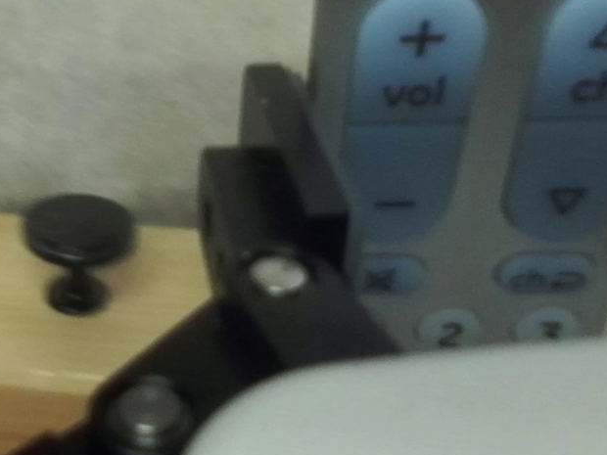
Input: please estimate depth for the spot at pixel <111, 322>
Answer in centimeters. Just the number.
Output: 28.3
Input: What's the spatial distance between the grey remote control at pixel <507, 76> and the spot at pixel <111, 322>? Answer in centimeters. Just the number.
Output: 16.9
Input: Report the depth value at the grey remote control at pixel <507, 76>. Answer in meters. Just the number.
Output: 0.138
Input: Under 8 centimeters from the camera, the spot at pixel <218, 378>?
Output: No
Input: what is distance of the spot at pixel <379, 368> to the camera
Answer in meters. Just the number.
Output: 0.086
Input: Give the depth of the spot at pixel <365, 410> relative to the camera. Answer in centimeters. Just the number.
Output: 8.2
